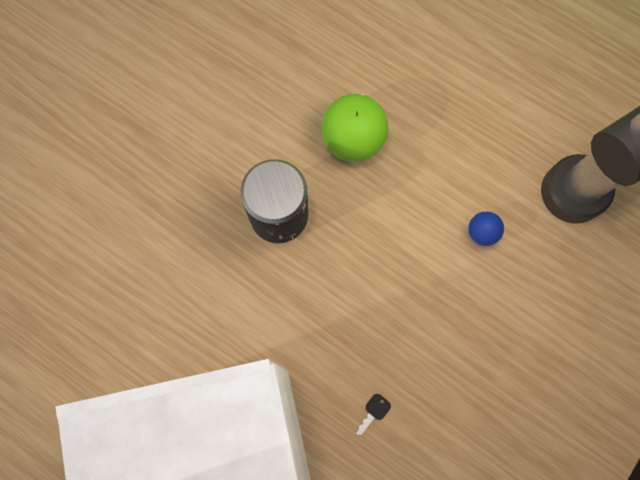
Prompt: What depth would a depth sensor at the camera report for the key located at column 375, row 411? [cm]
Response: 76.4 cm

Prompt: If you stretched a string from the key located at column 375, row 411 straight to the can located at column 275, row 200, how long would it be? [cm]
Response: 27.6 cm

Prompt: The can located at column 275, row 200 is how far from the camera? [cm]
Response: 70.9 cm

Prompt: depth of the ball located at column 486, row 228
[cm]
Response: 77.4 cm

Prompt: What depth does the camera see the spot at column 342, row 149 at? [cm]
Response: 78.1 cm

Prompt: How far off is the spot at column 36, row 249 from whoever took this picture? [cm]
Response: 80.6 cm

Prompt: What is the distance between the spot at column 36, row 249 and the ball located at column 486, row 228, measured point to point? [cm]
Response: 55.3 cm

